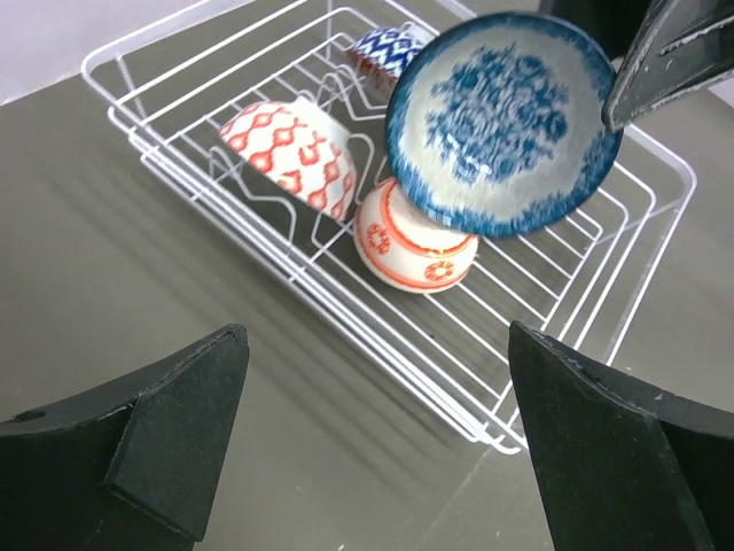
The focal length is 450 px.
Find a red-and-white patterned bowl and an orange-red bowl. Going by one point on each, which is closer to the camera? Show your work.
Red-and-white patterned bowl: at (293, 155), depth: about 30.2 cm
Orange-red bowl: at (416, 248), depth: about 35.2 cm
Comparison: 30.2 < 35.2
Closer: red-and-white patterned bowl
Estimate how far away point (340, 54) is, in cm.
50.2
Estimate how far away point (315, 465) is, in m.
0.33
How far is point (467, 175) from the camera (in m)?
0.28
